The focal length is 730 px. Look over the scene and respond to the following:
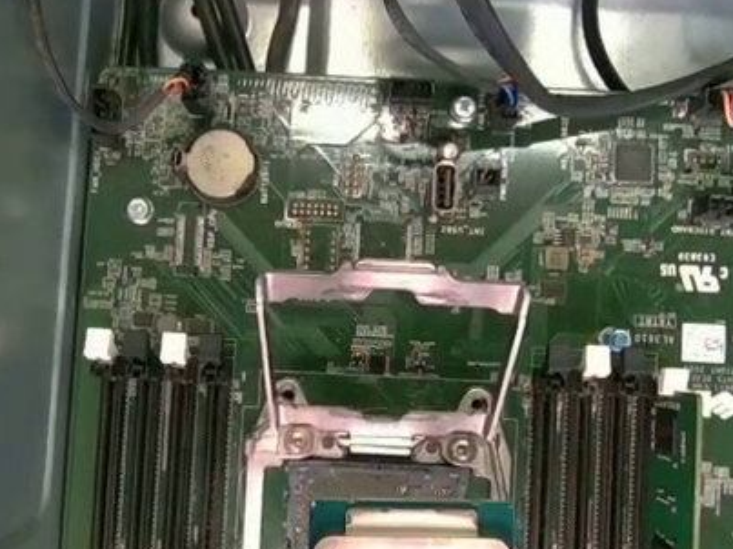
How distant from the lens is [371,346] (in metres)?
0.211

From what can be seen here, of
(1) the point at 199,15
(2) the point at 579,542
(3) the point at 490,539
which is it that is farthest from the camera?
(1) the point at 199,15

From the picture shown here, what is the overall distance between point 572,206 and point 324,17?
0.327 feet

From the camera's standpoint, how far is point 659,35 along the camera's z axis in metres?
0.236

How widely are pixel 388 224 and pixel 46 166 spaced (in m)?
0.095

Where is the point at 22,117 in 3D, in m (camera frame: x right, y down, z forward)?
(-0.085, -0.039, 0.179)

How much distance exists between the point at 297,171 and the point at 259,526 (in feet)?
0.340

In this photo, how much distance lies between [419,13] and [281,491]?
0.509 feet

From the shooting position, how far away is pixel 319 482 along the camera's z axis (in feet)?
0.669

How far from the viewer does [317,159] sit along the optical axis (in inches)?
8.54

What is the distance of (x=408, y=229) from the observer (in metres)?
0.215

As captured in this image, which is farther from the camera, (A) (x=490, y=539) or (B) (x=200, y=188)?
(B) (x=200, y=188)

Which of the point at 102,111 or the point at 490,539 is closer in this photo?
the point at 490,539

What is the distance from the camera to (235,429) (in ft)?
0.678

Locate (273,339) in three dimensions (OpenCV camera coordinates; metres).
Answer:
(-0.027, 0.019, 0.211)

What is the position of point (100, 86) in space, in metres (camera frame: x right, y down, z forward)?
(-0.076, -0.054, 0.208)

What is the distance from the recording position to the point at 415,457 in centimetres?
20.3

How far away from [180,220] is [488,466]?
115 mm

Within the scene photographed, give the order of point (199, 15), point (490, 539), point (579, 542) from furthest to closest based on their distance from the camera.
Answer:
point (199, 15) > point (579, 542) > point (490, 539)

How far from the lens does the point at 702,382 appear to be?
210mm

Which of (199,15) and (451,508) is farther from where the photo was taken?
(199,15)

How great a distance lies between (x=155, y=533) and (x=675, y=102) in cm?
20.0

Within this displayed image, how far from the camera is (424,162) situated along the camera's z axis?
0.217 metres
